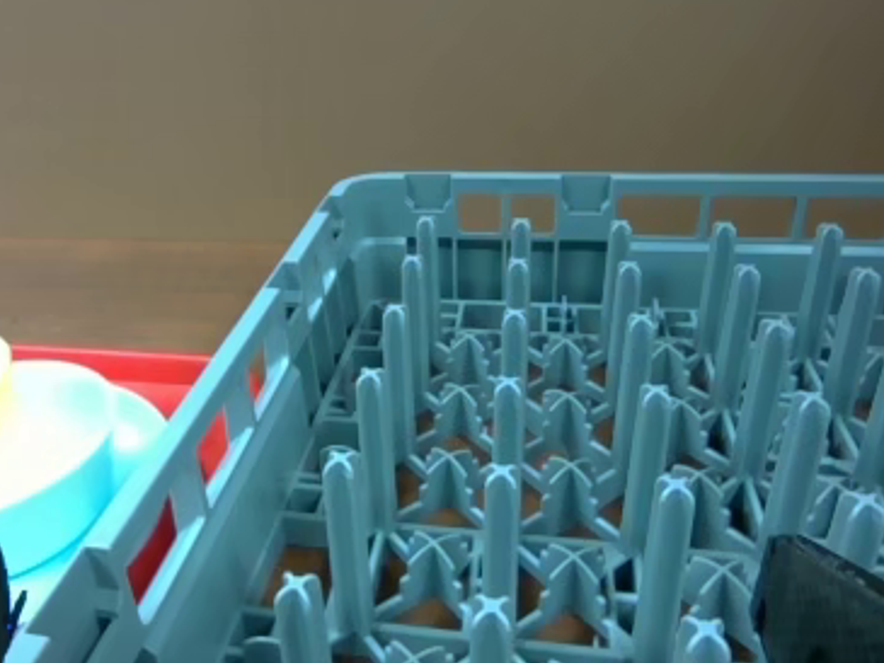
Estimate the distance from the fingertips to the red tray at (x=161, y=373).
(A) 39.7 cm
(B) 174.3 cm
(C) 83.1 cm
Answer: A
